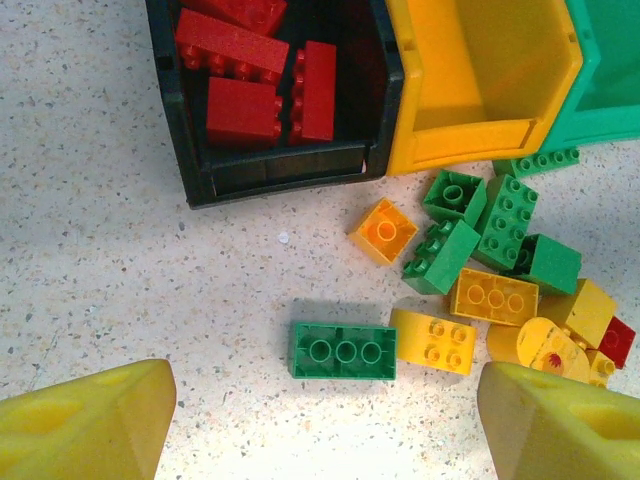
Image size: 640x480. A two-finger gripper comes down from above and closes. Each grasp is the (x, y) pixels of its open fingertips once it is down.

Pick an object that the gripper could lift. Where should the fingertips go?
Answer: [[335, 392], [341, 305]]

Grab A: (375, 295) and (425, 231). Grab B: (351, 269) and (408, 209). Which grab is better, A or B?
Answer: B

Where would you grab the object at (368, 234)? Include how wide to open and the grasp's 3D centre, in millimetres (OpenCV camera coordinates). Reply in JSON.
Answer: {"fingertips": [[336, 264], [414, 207]], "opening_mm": 71, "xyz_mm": [39, -3, 264]}

